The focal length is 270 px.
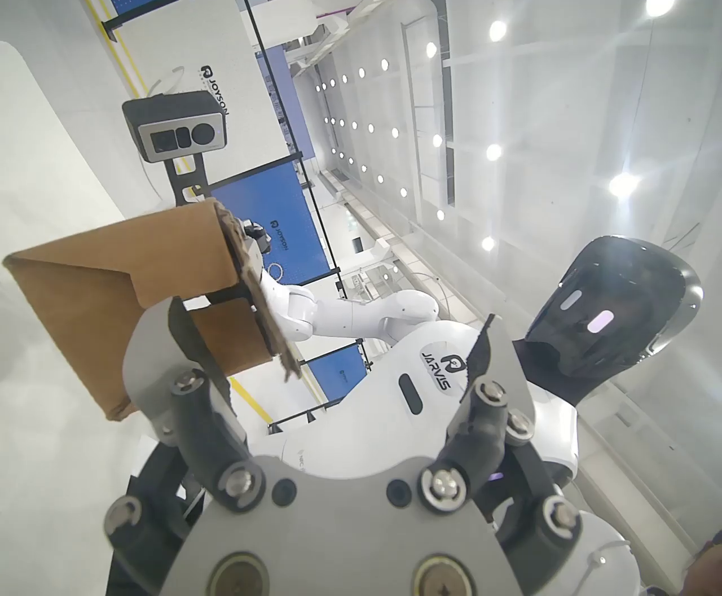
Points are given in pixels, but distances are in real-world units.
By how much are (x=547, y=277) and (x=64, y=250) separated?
17.337 feet

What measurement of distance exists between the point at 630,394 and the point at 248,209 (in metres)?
5.827

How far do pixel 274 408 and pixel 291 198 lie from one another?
7.070ft

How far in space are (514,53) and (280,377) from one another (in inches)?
201.53

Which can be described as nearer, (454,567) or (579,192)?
(454,567)

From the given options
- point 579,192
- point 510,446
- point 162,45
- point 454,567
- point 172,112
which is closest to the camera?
point 454,567

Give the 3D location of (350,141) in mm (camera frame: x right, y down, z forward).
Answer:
(156, -4402, 7300)

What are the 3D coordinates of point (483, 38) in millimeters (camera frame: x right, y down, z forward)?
(1943, -3706, 3502)

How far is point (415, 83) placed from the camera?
16.011 feet

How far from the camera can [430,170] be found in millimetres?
5533

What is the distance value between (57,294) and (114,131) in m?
2.441

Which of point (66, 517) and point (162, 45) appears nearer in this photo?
point (66, 517)

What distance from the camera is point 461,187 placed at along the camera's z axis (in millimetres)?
5012

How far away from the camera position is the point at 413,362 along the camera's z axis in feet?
1.404

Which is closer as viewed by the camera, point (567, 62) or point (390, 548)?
point (390, 548)

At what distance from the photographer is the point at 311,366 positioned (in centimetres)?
378.3

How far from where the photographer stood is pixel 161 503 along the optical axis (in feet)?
0.214

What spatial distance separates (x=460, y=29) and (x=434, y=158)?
197.4 cm

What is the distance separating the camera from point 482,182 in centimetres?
456.6

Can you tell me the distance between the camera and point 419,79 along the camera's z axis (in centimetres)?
476.9

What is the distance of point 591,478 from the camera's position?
409.0cm

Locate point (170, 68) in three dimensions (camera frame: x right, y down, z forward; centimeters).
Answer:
(-142.8, -191.1, 204.5)

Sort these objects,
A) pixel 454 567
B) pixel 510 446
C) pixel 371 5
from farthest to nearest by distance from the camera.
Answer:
pixel 371 5 > pixel 510 446 > pixel 454 567
